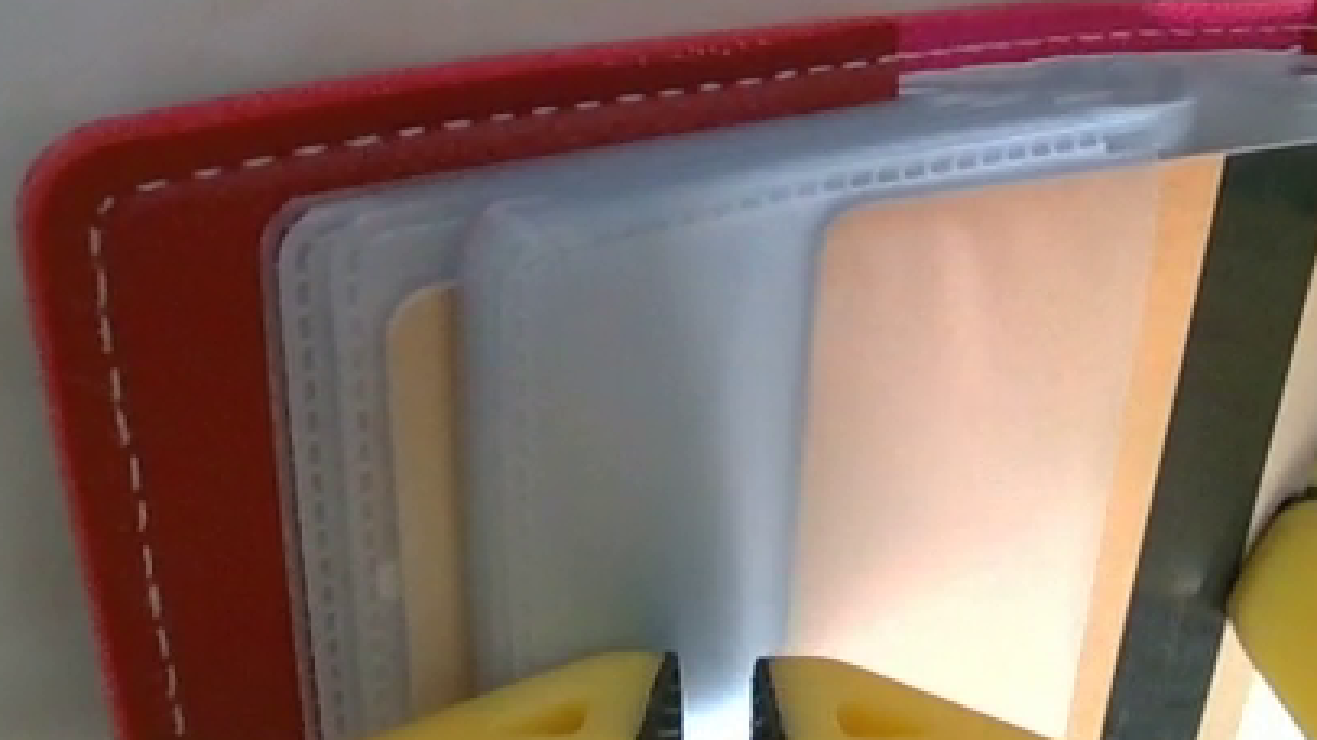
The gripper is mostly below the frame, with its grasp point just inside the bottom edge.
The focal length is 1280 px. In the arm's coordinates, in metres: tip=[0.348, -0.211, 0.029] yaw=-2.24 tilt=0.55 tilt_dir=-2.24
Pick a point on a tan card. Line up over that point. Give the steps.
Tan card: at (987, 433)
Spot straight below the gripper: (692, 689)
Offset right in the image ≈ 0.025 m
Offset up in the image ≈ 0.015 m
Image right, in the arm's axes = (cos(yaw), sin(yaw)) = (cos(-2.24), sin(-2.24)) = (-0.620, -0.784)
Image up, in the arm's axes = (-sin(yaw), cos(yaw)) = (0.784, -0.620)
Move = offset right * image right + offset up * image up = 0.025 * (-0.620, -0.784) + 0.015 * (0.784, -0.620) = (-0.004, -0.029) m
Target = tip + move = (0.348, -0.211) + (-0.004, -0.029) = (0.344, -0.240) m
Distance to move = sqrt((-0.004)^2 + (-0.029)^2) = 0.029 m
Lined up already (within 0.02 m)? 0.029 >= 0.02, so no
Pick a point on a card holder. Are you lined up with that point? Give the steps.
Card holder: at (173, 400)
Spot straight below the gripper: (692, 689)
Offset right in the image ≈ -0.031 m
Offset up in the image ≈ 0.033 m
Image right, in the arm's axes = (cos(yaw), sin(yaw)) = (cos(-2.24), sin(-2.24)) = (-0.620, -0.784)
Image up, in the arm's axes = (-sin(yaw), cos(yaw)) = (0.784, -0.620)
Move = offset right * image right + offset up * image up = -0.031 * (-0.620, -0.784) + 0.033 * (0.784, -0.620) = (0.045, 0.004) m
Target = tip + move = (0.348, -0.211) + (0.045, 0.004) = (0.393, -0.207) m
Distance to move = sqrt(0.045^2 + 0.004^2) = 0.045 m
Lined up (within 0.02 m)? 0.045 >= 0.02, so no
